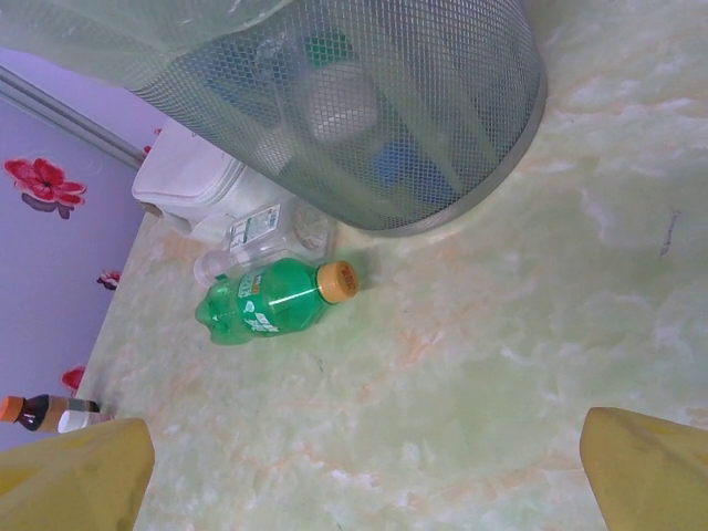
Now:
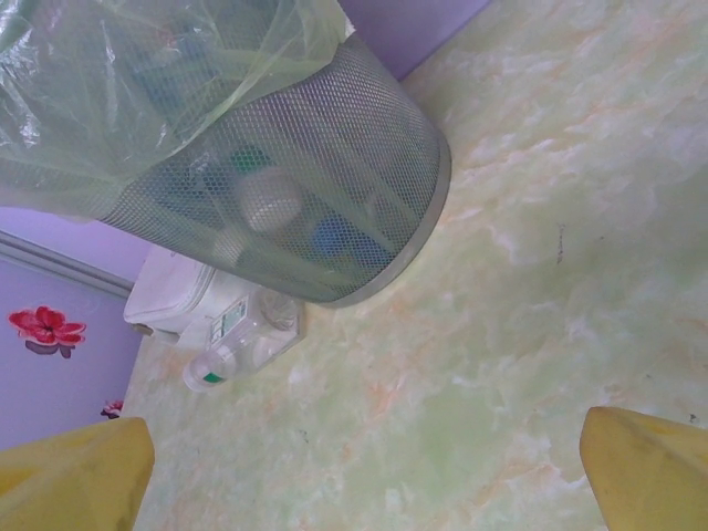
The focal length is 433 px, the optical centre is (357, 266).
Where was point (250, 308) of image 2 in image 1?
[281, 219]
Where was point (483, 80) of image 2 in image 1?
out of view
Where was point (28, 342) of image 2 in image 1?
[24, 195]
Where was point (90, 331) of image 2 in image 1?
[90, 194]
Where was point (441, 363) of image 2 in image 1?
[491, 329]
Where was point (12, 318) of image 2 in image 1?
[8, 165]
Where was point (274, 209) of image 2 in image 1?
[345, 120]
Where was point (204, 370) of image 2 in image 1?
[217, 268]
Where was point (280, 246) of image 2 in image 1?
[338, 163]
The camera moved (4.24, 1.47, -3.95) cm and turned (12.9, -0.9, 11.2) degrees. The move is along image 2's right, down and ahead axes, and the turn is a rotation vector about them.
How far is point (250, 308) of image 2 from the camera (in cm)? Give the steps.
Match in image 1: (281, 219)
Lens distortion: small
Without the rotation = (281, 219) rotated by (-12.9, 0.9, -11.2) degrees = (289, 331)
Disparity in x = 289 - 250 = 39 px
Pixels from centre = 289 - 357 = -68 px
Depth = (focal length · move right - pixels from centre · move ahead) / disparity = (433 · 4.24 - (-68) · (-3.95)) / 39 = (1835.92 - 268.6) / 39 = 1567.32 / 39 = 40.2 cm
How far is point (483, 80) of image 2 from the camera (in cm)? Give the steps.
Match in image 1: out of view, so can't triangulate
Estimated depth ≈ 38.9 cm
